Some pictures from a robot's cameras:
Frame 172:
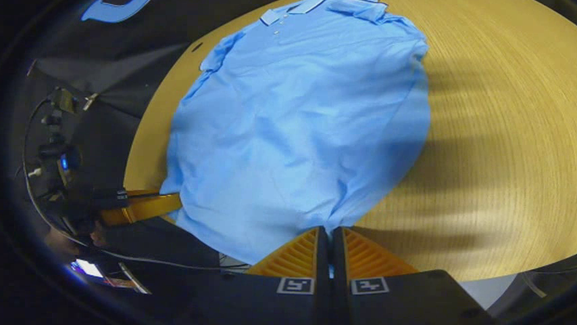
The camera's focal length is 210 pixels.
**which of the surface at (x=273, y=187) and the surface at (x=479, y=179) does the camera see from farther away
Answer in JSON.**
{"result": "surface at (x=273, y=187)"}

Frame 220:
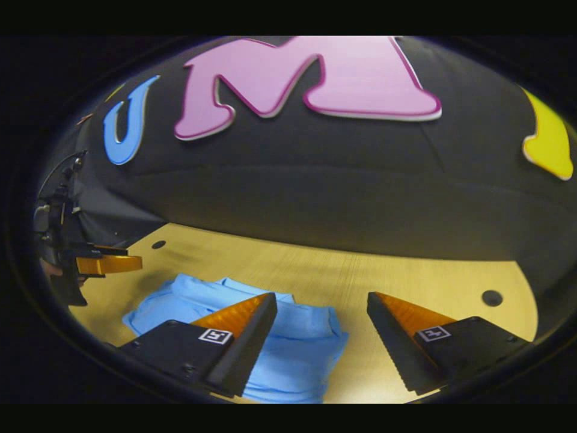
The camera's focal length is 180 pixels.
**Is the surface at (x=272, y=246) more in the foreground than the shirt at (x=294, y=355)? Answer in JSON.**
{"result": false}

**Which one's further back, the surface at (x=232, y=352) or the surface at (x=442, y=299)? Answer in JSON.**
{"result": "surface at (x=442, y=299)"}

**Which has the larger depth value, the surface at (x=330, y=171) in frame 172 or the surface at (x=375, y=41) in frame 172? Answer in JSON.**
{"result": "surface at (x=375, y=41) in frame 172"}

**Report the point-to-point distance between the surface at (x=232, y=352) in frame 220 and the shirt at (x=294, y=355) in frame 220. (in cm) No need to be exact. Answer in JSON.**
{"result_cm": 23}

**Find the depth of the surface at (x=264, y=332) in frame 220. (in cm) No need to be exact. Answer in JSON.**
{"result_cm": 10}

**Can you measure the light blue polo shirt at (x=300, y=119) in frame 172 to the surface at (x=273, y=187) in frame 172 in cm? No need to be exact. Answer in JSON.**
{"result_cm": 8}

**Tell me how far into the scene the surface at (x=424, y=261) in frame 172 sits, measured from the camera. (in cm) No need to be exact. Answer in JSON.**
{"result_cm": 11}

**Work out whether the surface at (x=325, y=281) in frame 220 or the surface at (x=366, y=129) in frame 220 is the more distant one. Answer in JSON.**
{"result": "surface at (x=325, y=281) in frame 220"}

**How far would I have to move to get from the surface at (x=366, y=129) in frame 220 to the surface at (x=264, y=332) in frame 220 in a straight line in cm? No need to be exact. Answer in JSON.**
{"result_cm": 28}

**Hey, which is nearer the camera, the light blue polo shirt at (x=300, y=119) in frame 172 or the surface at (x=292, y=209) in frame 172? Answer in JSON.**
{"result": "surface at (x=292, y=209) in frame 172"}

